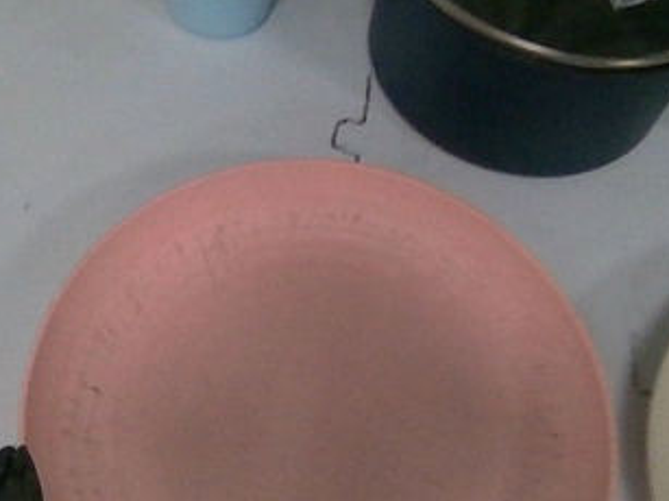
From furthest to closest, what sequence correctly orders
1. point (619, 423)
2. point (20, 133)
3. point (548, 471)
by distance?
point (20, 133)
point (619, 423)
point (548, 471)

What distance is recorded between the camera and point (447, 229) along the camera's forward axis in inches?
15.29

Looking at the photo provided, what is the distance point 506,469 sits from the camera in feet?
1.15

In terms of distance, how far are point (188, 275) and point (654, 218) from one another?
0.23m

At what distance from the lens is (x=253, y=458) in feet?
1.11

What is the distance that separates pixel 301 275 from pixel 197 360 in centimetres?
6.1

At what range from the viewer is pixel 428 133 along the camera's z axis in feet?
1.44

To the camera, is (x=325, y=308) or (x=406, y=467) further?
(x=325, y=308)

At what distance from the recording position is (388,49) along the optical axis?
43.1 centimetres

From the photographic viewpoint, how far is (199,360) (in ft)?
1.17

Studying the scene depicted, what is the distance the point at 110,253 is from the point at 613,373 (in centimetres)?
22.4

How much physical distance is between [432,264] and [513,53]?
0.316ft

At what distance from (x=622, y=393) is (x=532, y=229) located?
8.8cm

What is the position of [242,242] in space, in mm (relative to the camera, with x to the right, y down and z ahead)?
(-41, -3, 384)

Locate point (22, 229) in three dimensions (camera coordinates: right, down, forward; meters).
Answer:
(-0.140, -0.009, 0.385)

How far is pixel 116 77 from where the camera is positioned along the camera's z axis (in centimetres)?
43.7

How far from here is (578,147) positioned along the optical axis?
0.42 meters

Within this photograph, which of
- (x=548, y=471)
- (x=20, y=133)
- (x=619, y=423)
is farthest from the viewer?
(x=20, y=133)

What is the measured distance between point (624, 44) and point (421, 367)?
0.16 meters

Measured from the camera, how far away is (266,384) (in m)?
0.36

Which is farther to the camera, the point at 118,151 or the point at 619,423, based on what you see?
the point at 118,151

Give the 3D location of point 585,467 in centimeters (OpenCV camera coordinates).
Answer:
(9.6, 8.4, 33.7)
